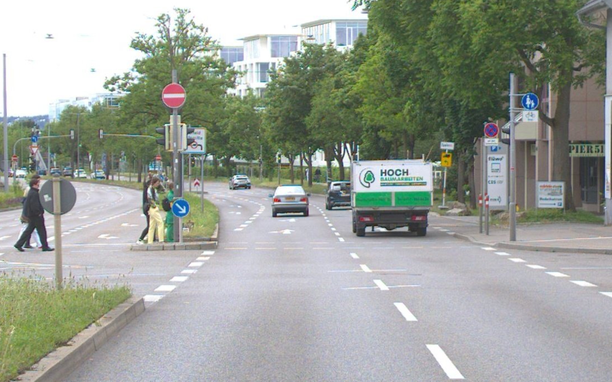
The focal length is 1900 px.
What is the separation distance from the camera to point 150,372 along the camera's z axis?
1524 cm

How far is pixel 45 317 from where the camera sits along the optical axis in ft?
54.6

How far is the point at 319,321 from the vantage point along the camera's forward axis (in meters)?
20.9

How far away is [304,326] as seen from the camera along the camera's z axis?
19788 millimetres

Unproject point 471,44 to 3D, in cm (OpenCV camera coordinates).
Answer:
(541, -478, 6233)

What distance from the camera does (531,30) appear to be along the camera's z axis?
60172mm

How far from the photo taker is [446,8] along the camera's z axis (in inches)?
2490

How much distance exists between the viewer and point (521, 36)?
2370 inches

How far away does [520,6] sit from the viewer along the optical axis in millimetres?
60082

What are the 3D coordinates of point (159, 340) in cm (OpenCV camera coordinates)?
(-136, 138, 1766)

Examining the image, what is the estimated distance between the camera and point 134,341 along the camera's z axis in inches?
692

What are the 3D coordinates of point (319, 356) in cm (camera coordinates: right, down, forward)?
(12, 143, 1653)
